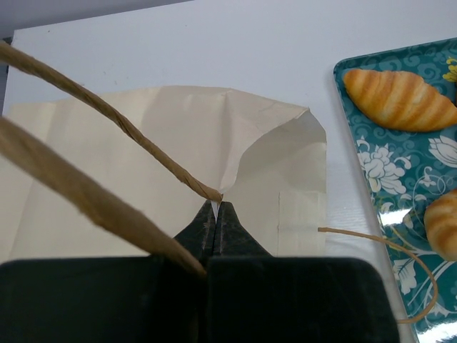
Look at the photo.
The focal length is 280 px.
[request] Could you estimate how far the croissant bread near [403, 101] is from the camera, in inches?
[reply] 12.7
